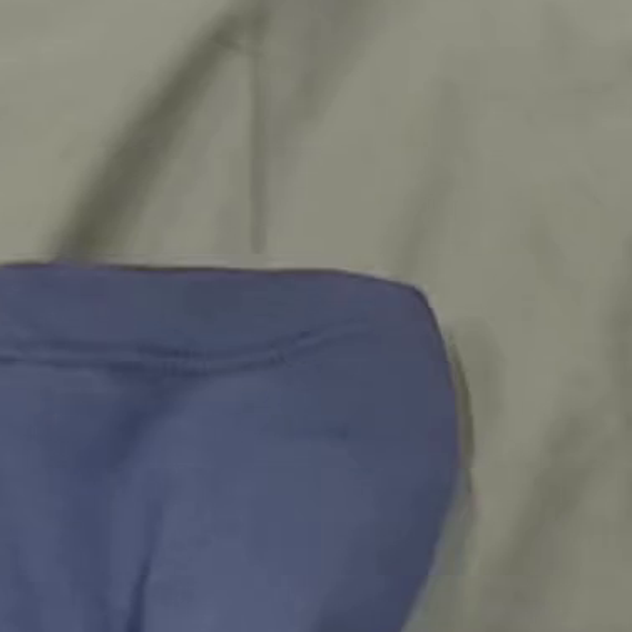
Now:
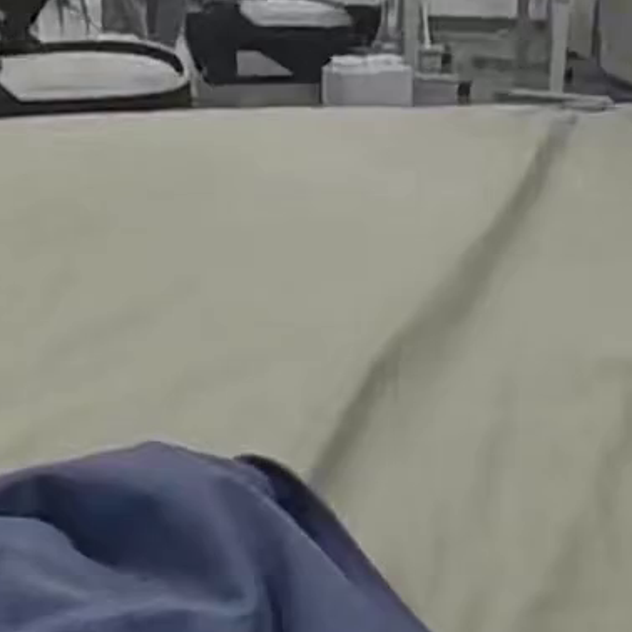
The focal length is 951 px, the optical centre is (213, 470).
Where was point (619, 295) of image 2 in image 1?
out of view
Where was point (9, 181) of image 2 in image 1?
out of view
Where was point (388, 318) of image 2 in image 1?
out of view
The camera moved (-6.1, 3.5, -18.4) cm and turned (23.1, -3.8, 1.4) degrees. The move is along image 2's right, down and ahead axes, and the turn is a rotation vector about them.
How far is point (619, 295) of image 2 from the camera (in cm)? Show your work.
Match in image 1: out of view, so can't triangulate
Estimated depth ≈ 51.9 cm
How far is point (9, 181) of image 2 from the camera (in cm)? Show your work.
Match in image 1: out of view, so can't triangulate
Estimated depth ≈ 80.2 cm
